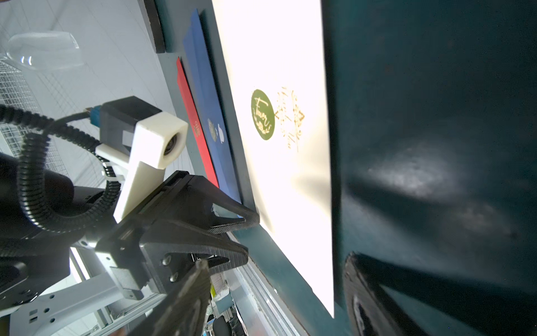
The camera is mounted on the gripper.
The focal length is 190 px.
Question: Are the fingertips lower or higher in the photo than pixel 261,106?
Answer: lower

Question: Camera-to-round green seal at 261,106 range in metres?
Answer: ~0.12 m

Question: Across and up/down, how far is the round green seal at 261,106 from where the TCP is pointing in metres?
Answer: left by 0.01 m, then up by 0.06 m

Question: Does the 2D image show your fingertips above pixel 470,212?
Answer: no

